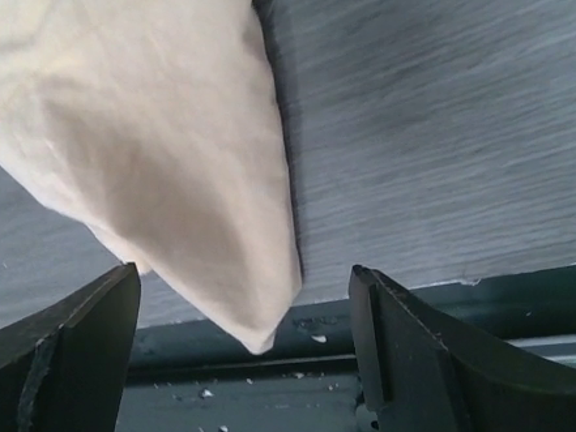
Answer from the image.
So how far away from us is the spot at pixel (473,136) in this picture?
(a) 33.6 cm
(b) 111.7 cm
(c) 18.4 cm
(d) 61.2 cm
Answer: c
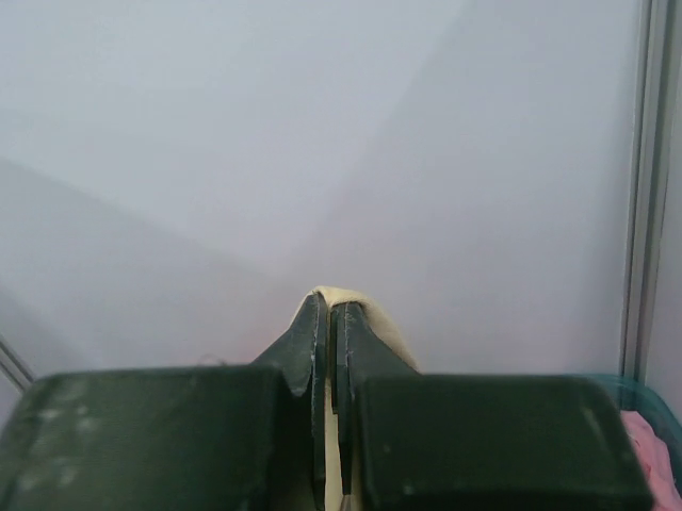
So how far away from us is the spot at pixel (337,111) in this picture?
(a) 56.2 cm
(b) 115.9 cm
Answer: a
